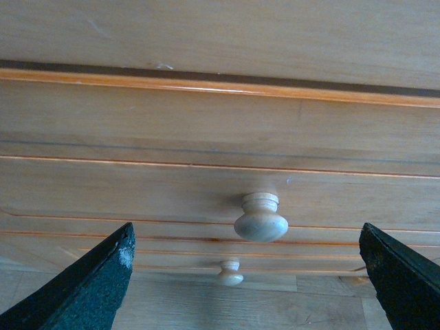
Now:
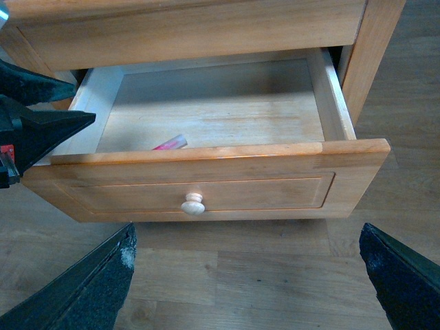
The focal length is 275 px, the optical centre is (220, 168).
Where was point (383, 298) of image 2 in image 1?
on the gripper
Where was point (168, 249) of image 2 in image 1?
out of view
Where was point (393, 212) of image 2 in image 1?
out of view
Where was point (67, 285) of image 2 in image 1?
on the gripper
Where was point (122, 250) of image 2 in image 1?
on the gripper
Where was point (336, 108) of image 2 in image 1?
out of view
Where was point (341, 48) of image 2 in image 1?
out of view
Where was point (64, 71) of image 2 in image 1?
out of view
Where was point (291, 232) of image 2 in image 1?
out of view
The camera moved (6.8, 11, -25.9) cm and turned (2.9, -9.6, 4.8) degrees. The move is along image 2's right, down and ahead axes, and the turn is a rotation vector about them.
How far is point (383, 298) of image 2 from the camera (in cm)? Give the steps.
Match in image 1: it moves with the camera, so can't triangulate
Estimated depth: about 8.7 cm
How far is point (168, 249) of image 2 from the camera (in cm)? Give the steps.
Match in image 1: out of view, so can't triangulate
Estimated depth: about 62.6 cm
